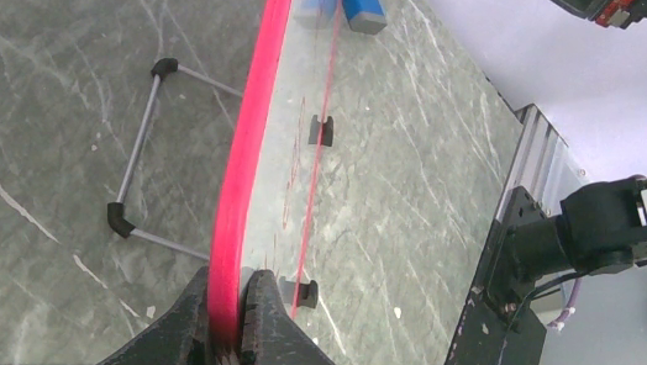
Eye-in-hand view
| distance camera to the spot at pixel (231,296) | 10.5 cm |
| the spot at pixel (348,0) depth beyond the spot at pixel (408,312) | 10.5 cm |
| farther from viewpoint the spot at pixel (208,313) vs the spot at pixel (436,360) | the spot at pixel (436,360) |
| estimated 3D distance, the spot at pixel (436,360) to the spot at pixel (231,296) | 44.7 cm |
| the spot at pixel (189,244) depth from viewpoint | 37.5 cm |
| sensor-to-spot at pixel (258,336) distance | 9.2 cm |
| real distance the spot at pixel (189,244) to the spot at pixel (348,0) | 36.2 cm |
